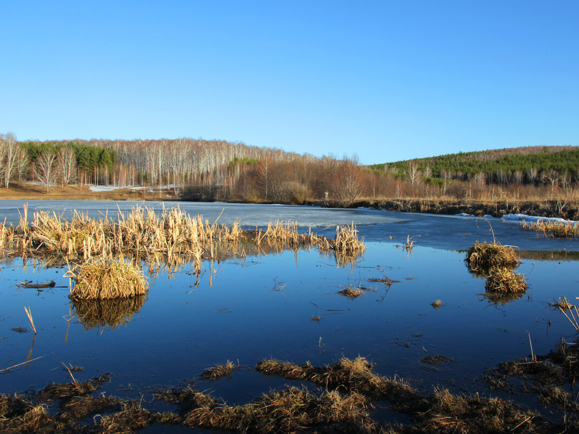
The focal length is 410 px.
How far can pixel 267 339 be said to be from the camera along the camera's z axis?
15.4 ft

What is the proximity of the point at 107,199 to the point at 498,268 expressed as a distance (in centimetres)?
5290

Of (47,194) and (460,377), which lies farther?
(47,194)

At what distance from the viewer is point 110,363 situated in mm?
4033

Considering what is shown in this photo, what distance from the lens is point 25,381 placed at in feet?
11.8

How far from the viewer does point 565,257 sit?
10386 mm

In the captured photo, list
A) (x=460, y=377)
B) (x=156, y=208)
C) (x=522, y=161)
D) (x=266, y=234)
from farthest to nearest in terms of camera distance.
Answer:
(x=522, y=161), (x=156, y=208), (x=266, y=234), (x=460, y=377)

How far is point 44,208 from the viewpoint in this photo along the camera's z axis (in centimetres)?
2342

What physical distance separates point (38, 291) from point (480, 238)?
1274cm

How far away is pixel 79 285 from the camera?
6.27 metres

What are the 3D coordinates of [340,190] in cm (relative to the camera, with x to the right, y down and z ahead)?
(467, -245, 3704)

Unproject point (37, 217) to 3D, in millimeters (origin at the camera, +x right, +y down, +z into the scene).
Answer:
(-7571, 8, 12316)

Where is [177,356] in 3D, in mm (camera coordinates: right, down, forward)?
(-1159, 1438, 4213)

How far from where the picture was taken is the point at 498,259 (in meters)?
8.89

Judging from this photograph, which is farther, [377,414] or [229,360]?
[229,360]

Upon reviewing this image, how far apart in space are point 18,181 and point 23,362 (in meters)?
75.2

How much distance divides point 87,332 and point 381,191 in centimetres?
4435

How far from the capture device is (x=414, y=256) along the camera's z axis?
34.6ft

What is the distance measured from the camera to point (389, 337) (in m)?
4.76

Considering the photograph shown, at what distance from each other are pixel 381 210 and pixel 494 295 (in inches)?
969

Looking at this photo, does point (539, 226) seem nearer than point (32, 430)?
No

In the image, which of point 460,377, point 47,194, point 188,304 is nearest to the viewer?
point 460,377

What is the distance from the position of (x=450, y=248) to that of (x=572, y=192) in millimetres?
18255
